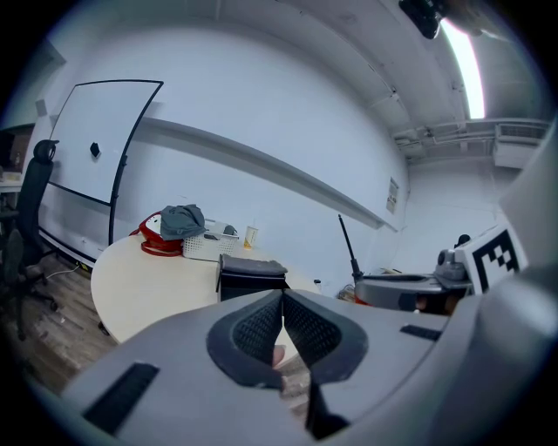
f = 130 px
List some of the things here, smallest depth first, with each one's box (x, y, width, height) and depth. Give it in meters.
1. black box: [216, 255, 73, 46], 0.398 m
2. gray cloth: [222, 254, 66, 22], 0.419 m
3. gray cloth: [160, 205, 46, 36], 0.446 m
4. white plastic basket: [183, 219, 56, 42], 0.534 m

